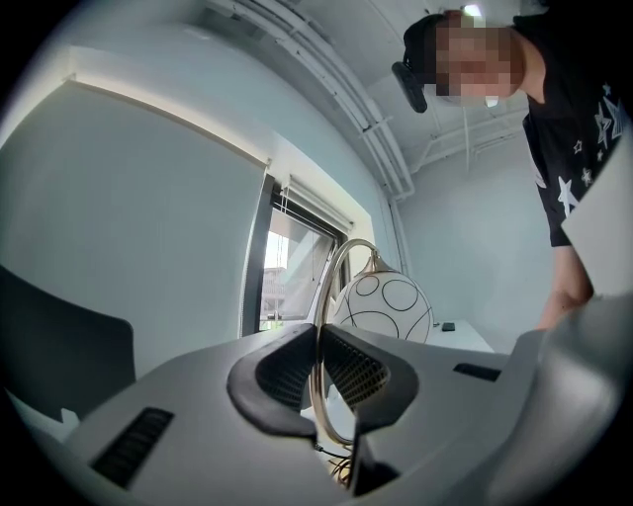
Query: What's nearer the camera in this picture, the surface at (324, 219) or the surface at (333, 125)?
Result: Closer: the surface at (324, 219)
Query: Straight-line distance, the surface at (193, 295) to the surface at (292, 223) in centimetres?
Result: roughly 70.7 cm
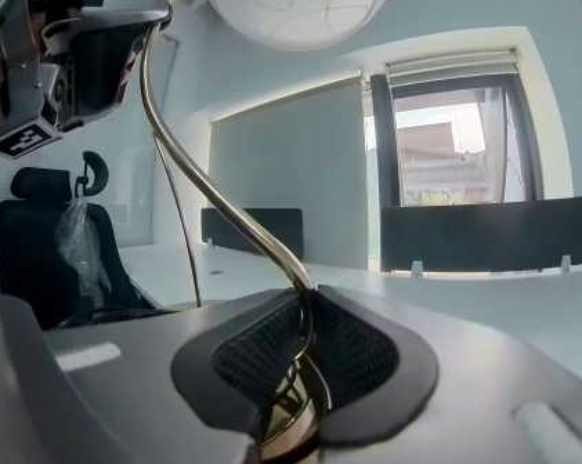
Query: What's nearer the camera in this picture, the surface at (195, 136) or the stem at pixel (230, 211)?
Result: Closer: the stem at pixel (230, 211)
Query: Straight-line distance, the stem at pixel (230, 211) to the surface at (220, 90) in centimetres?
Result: roughly 151.7 cm
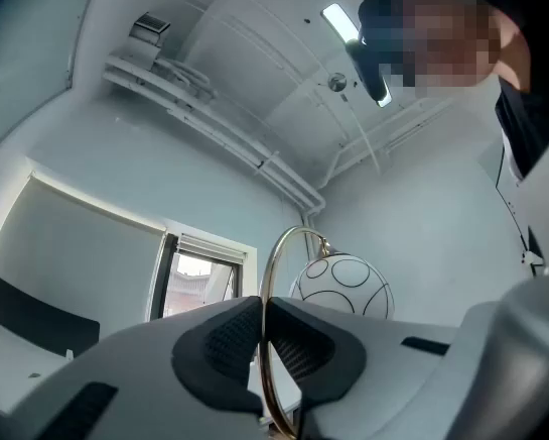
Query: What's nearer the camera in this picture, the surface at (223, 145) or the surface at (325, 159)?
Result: Closer: the surface at (223, 145)
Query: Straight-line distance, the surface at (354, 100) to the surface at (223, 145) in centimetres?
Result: roughly 190.8 cm
